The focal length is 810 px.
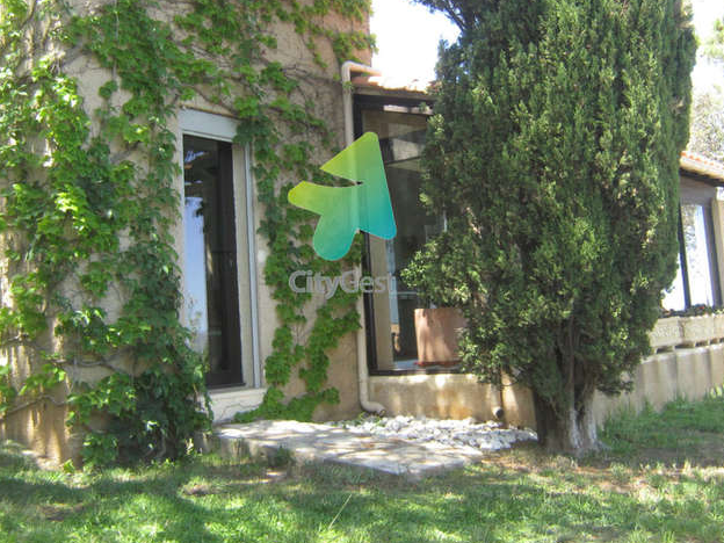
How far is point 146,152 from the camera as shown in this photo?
6325 millimetres

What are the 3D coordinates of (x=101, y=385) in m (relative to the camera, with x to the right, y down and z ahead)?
(-1.84, 0.80, 5.75)

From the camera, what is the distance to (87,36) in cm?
602

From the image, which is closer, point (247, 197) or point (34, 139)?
point (34, 139)

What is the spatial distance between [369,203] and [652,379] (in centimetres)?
413

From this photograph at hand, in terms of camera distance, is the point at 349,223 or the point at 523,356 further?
the point at 349,223

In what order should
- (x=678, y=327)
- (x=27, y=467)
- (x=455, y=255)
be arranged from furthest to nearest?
(x=678, y=327)
(x=455, y=255)
(x=27, y=467)

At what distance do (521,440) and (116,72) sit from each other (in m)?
4.55

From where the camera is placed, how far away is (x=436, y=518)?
15.2 feet

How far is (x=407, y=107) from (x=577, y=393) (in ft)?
11.1

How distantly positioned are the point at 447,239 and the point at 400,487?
7.29 ft

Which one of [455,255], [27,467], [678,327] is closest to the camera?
[27,467]

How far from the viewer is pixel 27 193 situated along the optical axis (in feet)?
18.9

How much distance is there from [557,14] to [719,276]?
9.32 metres

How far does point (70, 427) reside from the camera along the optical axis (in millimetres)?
5700

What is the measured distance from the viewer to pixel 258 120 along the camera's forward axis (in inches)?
288

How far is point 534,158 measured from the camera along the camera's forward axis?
6.29m

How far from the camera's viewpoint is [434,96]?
7.13 metres

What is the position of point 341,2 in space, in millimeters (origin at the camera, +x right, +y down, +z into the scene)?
(-215, -2848, 8430)

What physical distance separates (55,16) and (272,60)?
224 centimetres

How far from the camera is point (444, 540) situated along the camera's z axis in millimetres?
4239

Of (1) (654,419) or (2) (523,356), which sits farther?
(1) (654,419)

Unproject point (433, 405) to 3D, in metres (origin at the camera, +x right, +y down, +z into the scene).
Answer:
(0.69, 1.29, 8.04)
